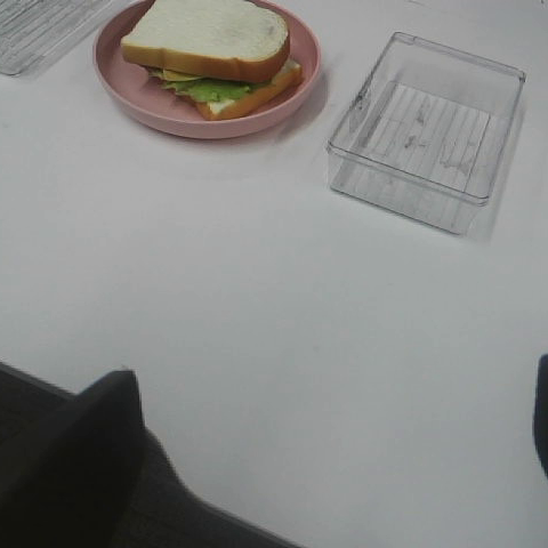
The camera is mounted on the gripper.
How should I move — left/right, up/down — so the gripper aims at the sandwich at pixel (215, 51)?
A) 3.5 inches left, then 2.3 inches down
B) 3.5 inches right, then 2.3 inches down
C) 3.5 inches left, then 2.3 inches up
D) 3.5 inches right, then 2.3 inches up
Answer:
C
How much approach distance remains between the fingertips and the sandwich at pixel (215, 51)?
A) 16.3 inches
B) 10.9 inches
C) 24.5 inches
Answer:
A
